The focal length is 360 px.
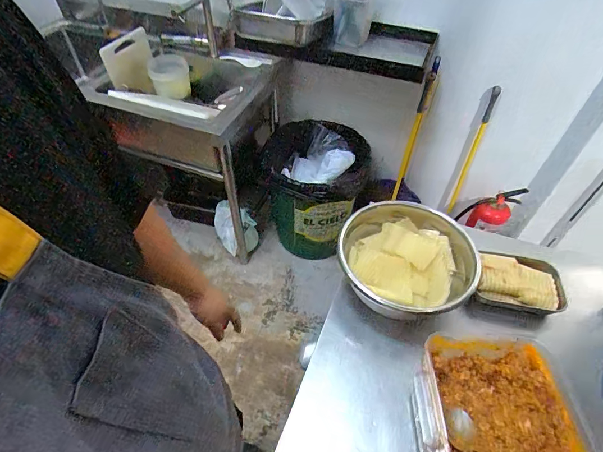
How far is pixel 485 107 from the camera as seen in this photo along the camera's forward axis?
1.302m

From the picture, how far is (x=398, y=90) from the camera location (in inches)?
45.45

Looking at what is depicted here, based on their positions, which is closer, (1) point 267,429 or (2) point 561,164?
(1) point 267,429

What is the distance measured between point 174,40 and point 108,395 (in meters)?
1.465

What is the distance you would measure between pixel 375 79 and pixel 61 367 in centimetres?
119.9

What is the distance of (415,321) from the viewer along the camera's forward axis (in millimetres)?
681

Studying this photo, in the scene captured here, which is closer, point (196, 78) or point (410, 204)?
point (410, 204)

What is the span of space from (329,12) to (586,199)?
116.4 cm

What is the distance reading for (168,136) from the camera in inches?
51.29

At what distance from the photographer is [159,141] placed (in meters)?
1.318

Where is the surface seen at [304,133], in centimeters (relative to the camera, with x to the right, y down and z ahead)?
(1.3, -39.2, 152.3)

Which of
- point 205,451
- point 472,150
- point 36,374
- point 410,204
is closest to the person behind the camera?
point 36,374

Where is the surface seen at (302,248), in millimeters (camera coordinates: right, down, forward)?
(4, 108, 1707)

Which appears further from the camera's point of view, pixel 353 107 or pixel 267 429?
pixel 353 107

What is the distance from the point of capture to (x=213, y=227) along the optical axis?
166.0cm

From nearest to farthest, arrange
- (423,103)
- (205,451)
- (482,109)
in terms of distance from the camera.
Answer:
1. (205,451)
2. (423,103)
3. (482,109)

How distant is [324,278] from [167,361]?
132.0 centimetres

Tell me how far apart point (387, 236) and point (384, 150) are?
2.760ft

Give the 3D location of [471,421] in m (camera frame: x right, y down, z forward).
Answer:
(0.234, 0.270, 0.494)

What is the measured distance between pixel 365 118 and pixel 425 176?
484mm

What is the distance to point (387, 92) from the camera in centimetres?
120.5

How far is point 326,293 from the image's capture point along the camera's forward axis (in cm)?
153.6

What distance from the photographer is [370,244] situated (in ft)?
2.488
